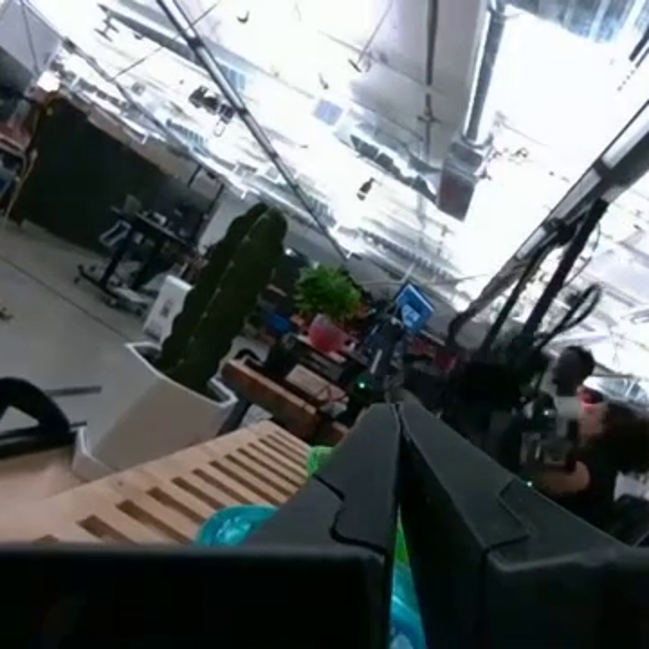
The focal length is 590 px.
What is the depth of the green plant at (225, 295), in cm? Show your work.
True size ≈ 6.9 cm
Endpoints: (198, 281), (252, 310)
Apparent size = sqrt((252 - 198)^2 + (310 - 281)^2) = 61 px
Distance = focal length * true size / apparent size = 590 * 6.9 / 61 = 66.7 cm
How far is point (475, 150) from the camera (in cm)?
473.5
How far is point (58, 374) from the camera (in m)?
3.543
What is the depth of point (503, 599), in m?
0.056
